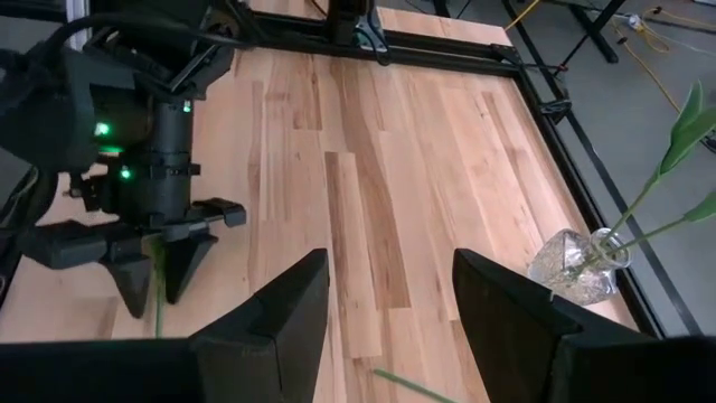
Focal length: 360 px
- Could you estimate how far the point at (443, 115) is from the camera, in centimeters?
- Looks like 62.9 cm.
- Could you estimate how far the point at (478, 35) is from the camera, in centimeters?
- Looks like 79.4 cm.
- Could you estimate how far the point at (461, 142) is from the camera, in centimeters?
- Looks like 60.3 cm.
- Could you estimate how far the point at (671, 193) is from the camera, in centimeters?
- Looks like 214.4 cm.
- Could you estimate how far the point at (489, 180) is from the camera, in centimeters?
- Looks like 57.0 cm.
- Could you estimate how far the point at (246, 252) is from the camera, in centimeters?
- Looks like 41.6 cm.
